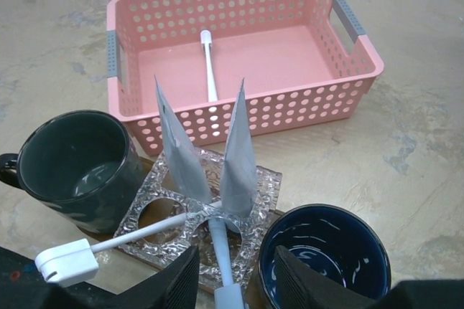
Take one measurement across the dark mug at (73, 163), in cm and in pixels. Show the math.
Real size ≈ 9.1 cm
Edges: (49, 206), (104, 112)
Size in pixels = √((104 - 49)² + (206 - 112)²) = 109 px
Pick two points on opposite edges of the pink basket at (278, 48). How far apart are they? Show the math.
Real size ≈ 28.5 cm
Edges: (108, 77), (375, 77)
Size in pixels = 375 - 108 = 267 px
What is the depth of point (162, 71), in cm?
44.8
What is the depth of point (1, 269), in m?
0.32
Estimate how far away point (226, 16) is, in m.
0.45
